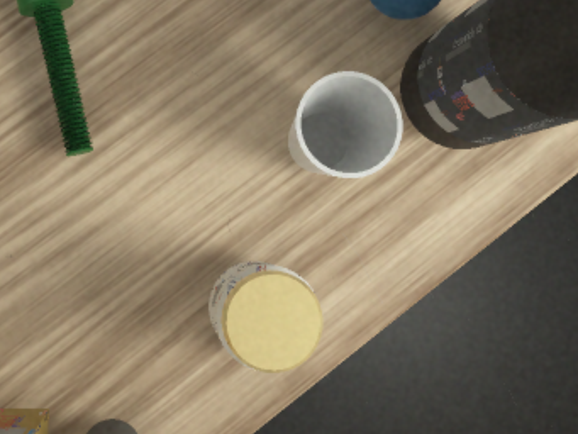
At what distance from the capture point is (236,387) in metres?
0.562

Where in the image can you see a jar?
(265,316)

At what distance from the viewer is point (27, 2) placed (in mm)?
510

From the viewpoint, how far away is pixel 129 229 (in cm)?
55.3

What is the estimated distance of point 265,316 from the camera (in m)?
0.464

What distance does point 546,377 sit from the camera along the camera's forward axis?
130.2 centimetres

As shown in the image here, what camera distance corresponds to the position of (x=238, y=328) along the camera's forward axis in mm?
462

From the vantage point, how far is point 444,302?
1.280 m

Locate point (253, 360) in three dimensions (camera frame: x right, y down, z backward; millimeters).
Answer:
(-21, 81, -463)

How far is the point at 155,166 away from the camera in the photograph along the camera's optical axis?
0.556 meters
